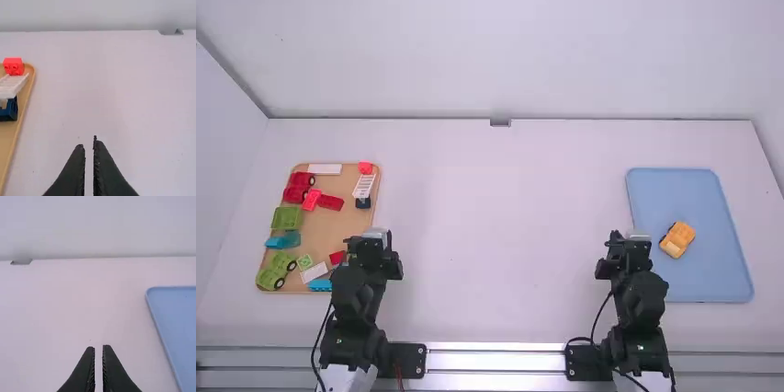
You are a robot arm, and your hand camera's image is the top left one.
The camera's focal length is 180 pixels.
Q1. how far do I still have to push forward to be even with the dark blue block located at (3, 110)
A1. 15 centimetres.

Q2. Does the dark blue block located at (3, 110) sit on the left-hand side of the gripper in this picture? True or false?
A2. True.

